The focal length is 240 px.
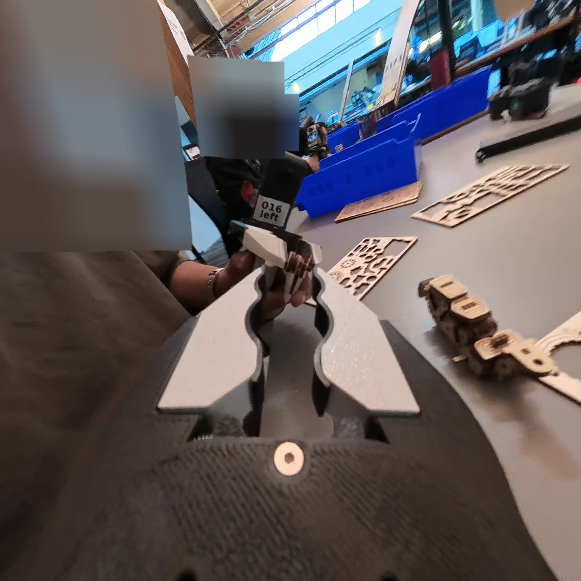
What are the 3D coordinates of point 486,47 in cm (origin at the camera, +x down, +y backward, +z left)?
(-363.4, -365.2, -293.6)

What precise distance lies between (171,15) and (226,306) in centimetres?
236.5

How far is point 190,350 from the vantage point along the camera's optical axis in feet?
0.260

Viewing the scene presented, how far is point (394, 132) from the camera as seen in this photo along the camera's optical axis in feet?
2.067

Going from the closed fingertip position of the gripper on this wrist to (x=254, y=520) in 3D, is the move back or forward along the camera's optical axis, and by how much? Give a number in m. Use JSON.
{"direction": "back", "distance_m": 0.111}

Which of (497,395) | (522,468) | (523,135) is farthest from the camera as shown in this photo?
(523,135)

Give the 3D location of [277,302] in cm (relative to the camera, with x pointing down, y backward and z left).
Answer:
(1.2, -25.2, 1.3)

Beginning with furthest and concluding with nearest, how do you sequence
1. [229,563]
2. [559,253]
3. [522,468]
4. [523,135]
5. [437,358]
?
[523,135]
[559,253]
[437,358]
[522,468]
[229,563]

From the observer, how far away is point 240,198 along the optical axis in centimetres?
113.1

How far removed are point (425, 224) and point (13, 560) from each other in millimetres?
479

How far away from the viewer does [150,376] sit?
0.233ft

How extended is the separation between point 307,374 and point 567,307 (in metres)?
0.206

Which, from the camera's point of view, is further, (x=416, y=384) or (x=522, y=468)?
(x=522, y=468)

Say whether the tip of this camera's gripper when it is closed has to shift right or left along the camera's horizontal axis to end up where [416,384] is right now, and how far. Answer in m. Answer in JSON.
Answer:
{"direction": "right", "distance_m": 0.036}

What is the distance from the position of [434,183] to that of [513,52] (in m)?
2.593

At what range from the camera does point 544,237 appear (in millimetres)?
241

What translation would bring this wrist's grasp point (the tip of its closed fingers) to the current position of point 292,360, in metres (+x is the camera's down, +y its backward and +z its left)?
(0.089, -0.107, -0.002)

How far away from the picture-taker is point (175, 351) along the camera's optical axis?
79 millimetres

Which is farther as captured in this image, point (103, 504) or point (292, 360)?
point (292, 360)

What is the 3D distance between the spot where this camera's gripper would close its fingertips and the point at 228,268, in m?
0.132

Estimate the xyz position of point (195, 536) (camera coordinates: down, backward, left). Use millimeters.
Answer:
(41, -40, 16)

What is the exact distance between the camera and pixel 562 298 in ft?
0.605

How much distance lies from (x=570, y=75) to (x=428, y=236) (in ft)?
8.089

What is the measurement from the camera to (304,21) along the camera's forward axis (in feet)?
15.767

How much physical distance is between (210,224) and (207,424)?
493.9cm

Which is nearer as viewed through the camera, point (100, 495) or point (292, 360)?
point (100, 495)

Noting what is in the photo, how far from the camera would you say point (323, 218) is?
60.8cm
